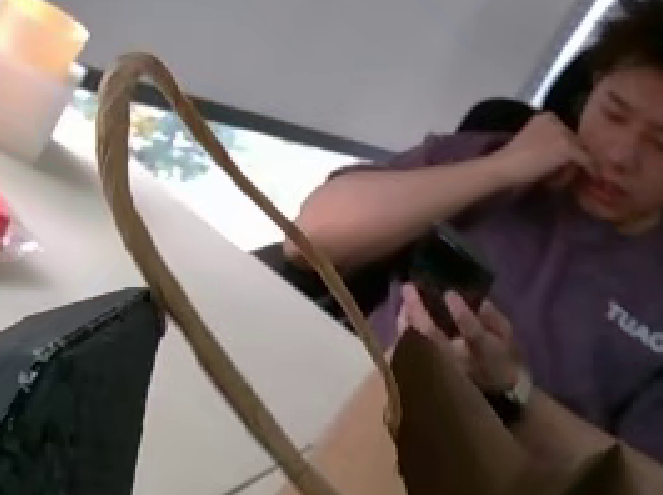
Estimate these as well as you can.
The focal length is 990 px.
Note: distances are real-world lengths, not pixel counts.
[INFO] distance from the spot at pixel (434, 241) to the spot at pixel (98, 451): 83.0 cm.
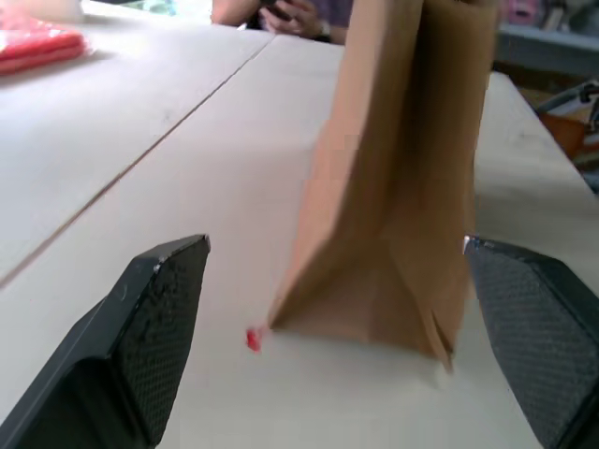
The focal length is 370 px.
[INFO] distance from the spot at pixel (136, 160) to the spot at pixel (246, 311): 16.8 cm.
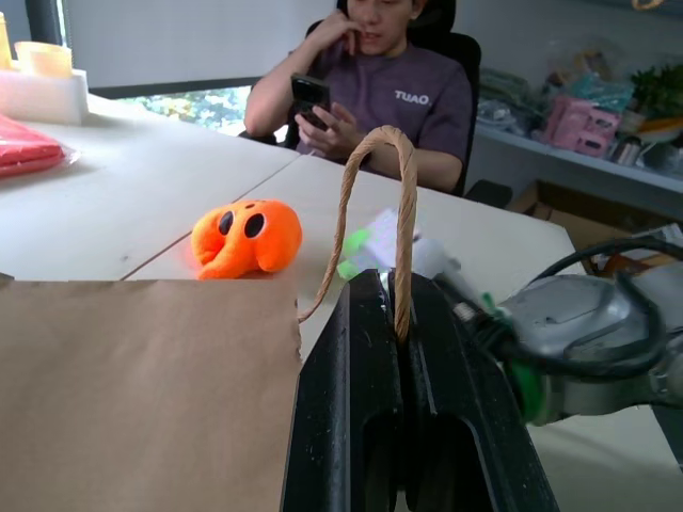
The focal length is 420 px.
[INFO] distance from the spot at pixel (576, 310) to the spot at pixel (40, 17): 100.8 cm.
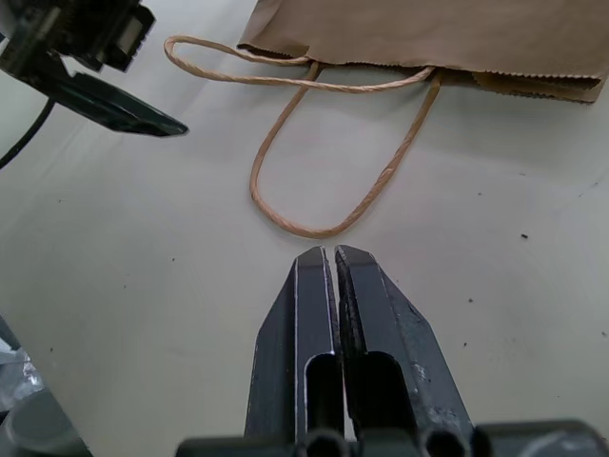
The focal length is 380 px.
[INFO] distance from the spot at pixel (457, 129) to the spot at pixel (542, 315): 8.2 cm.
